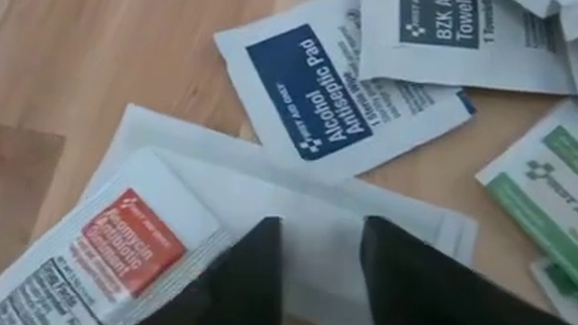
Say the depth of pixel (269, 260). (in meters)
~0.086 meters
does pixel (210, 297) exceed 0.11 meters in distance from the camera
nope
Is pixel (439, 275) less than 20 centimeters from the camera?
yep
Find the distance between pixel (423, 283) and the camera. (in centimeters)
~7.6 centimeters
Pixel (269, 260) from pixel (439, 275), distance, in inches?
~1.1 inches
